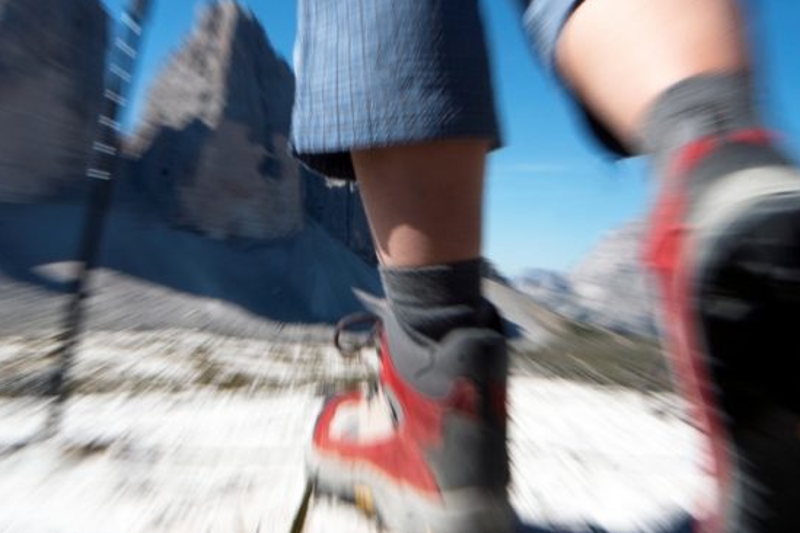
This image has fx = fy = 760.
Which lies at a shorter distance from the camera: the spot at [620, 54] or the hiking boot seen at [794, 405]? The hiking boot seen at [794, 405].
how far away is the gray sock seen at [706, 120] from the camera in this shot Approx. 0.435 metres.
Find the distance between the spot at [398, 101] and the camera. Approx. 0.568 metres.
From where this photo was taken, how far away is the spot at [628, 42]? Approx. 0.485 metres.
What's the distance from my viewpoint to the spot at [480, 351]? Approx. 0.588 metres.
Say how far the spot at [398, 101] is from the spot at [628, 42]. Approx. 0.169 metres.
